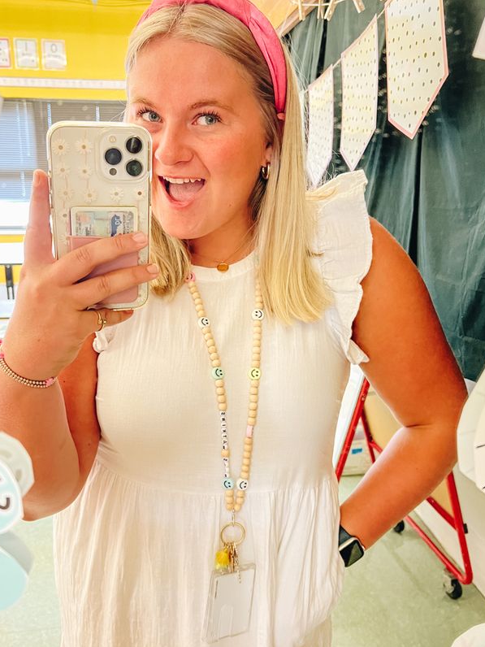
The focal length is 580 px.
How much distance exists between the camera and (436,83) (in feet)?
3.23

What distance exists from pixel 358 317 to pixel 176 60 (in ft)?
1.20

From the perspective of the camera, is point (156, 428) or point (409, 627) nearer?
point (156, 428)

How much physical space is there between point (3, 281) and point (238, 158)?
11.7 inches

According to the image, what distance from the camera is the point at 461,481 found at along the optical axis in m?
1.64

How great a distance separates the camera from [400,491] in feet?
2.75

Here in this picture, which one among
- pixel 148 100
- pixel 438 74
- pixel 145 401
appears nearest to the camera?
pixel 148 100

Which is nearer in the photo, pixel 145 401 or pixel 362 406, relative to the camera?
pixel 145 401

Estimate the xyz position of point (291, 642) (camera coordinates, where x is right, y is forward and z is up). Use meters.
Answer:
(0.06, 0.73, -0.41)

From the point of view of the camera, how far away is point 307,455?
0.72 m

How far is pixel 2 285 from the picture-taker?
2.09ft

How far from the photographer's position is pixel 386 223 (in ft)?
4.43

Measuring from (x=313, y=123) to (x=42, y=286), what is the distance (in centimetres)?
149

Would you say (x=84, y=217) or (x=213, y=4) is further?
(x=213, y=4)

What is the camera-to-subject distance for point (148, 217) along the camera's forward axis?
0.44m

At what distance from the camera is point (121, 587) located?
2.34ft

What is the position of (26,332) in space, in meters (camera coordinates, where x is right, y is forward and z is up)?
(-0.16, 0.42, -0.01)

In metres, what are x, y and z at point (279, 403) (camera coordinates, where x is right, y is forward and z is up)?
(0.04, 0.70, -0.10)

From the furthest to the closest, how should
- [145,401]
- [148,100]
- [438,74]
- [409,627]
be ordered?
[409,627] → [438,74] → [145,401] → [148,100]

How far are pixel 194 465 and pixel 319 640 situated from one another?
12.8 inches

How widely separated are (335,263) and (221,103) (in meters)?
0.25

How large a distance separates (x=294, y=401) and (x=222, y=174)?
0.91 ft

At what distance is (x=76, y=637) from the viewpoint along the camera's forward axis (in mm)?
734
